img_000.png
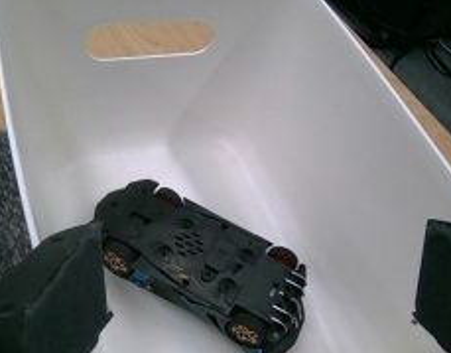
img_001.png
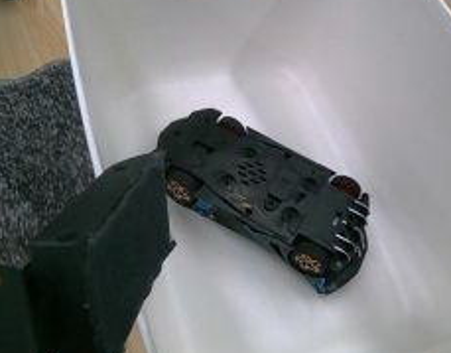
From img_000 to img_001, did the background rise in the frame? yes
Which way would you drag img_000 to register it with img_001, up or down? up
